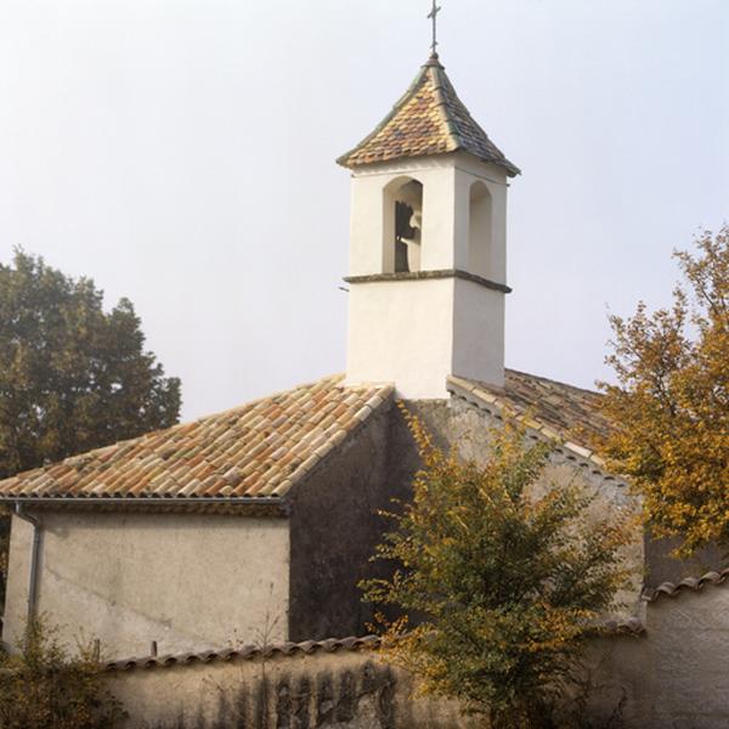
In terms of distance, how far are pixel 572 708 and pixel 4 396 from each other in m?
18.5

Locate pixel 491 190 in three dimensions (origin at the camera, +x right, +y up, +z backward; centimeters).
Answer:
(189, 259, -1852)

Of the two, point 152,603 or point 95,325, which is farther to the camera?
point 95,325

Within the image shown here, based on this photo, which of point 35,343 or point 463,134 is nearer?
point 463,134

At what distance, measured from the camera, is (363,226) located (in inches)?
715

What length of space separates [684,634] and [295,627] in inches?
205

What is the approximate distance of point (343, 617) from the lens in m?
15.4

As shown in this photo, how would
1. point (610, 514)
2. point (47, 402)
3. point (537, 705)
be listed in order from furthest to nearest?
point (47, 402) > point (610, 514) > point (537, 705)

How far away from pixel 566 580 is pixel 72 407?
18167 millimetres

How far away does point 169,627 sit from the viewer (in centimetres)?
1590

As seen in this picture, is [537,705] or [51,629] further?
[51,629]

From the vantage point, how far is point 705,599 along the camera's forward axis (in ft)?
36.2

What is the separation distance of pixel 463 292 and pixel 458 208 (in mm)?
1224

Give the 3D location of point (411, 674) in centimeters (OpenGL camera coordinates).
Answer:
(44, -289, -1160)

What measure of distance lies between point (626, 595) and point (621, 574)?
3.69 m

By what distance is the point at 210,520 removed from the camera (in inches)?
615

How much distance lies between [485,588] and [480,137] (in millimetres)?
9247

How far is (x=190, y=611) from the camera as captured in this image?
51.5 ft

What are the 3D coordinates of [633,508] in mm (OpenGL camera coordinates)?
(3209, -1717, -14844)

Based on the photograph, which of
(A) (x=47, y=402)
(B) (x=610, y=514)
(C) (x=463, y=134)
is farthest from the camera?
(A) (x=47, y=402)

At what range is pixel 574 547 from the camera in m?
11.4

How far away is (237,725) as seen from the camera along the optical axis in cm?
1211

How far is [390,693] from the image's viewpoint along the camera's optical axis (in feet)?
38.2
